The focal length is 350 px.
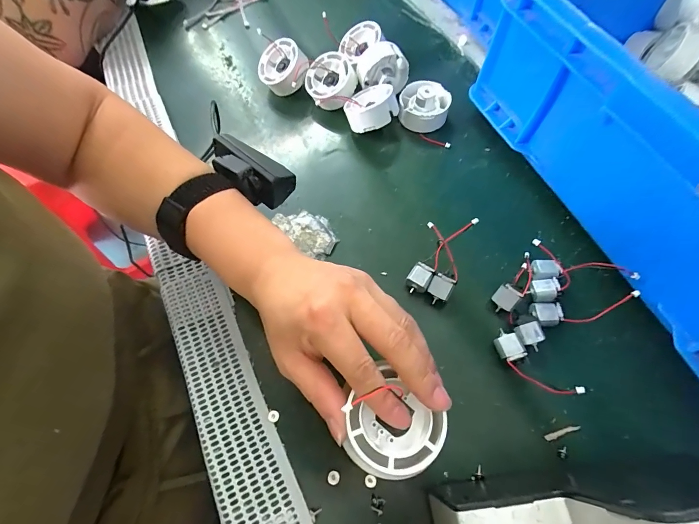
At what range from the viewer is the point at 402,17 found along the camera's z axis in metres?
0.510

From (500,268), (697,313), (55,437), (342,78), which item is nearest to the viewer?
(55,437)

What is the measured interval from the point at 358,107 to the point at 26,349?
335 mm

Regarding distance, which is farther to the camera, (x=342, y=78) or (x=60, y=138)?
(x=342, y=78)

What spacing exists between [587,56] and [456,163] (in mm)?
137

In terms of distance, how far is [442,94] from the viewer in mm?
394

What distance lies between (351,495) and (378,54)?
0.435 meters

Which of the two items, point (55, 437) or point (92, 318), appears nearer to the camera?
point (55, 437)

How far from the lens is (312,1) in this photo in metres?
0.538

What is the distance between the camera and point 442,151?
0.385 meters

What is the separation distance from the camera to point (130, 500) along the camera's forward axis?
0.250 metres

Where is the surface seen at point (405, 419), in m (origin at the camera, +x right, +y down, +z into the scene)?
(0.030, 0.085, 0.189)

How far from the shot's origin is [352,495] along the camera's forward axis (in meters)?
0.282

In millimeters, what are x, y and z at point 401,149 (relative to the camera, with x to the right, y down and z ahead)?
(58, -126, 395)

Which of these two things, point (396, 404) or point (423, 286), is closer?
point (396, 404)

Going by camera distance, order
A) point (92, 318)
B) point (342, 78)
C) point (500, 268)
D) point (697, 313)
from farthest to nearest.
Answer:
point (342, 78) > point (500, 268) > point (697, 313) > point (92, 318)

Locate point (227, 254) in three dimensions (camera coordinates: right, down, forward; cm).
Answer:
(-8.3, -0.5, 24.0)

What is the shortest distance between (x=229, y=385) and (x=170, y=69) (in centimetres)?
39.6

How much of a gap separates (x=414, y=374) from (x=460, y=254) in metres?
0.174

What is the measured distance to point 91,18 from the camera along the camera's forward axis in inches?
17.23

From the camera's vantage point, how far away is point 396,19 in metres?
0.508

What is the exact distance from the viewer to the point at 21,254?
0.522 ft

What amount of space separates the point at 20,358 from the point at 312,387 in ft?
0.428
